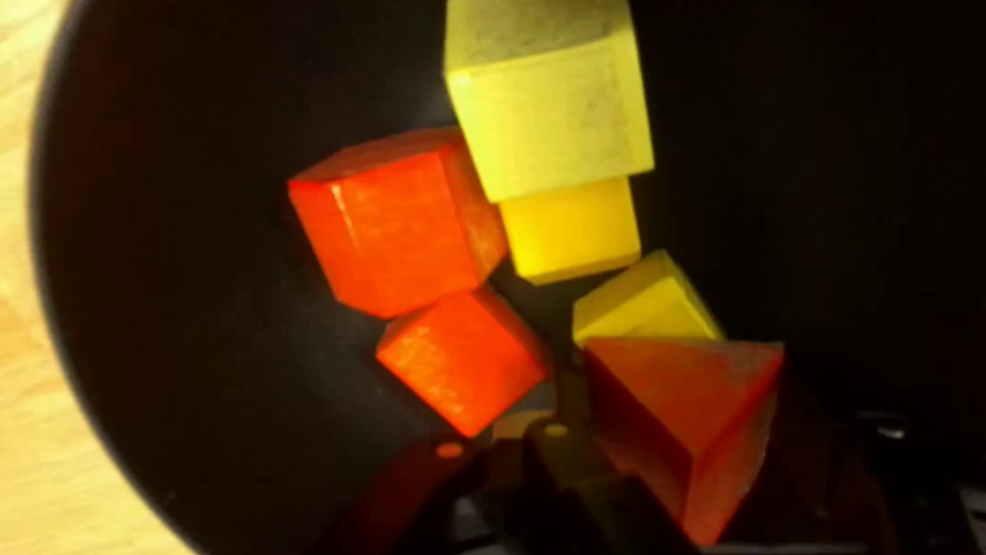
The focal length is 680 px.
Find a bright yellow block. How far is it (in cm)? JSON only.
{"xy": [573, 234], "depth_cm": 14.7}
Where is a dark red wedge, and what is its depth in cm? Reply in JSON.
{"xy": [699, 402], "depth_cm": 13.4}
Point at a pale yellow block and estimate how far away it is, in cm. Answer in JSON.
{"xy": [554, 122], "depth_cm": 12.4}
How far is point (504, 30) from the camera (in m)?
0.123
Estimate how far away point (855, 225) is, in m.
0.144
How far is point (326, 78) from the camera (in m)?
0.146
